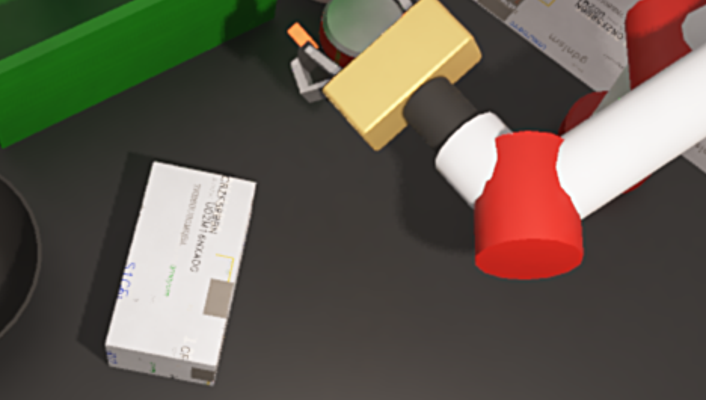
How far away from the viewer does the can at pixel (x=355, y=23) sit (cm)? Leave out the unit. 112.8
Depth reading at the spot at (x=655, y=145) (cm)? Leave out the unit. 81.9
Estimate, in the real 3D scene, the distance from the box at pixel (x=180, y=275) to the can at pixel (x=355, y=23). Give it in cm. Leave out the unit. 32.8
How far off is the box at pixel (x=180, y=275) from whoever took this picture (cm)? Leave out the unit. 96.1
